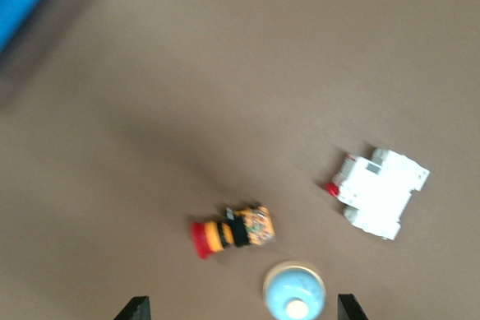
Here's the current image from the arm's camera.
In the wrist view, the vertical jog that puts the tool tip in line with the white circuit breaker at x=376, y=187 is 0.042 m up.
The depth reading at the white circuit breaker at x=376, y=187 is 0.292 m.
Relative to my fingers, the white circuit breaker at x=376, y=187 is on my right.
